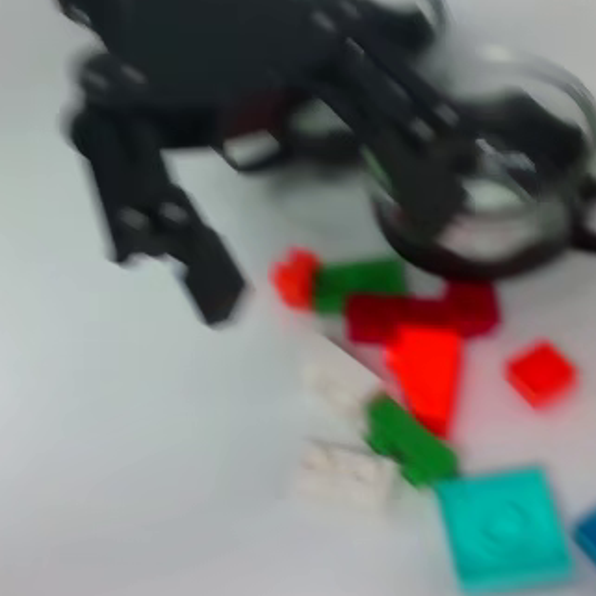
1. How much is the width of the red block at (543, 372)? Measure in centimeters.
roughly 1.8 cm
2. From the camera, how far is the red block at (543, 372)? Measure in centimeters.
roughly 35.3 cm
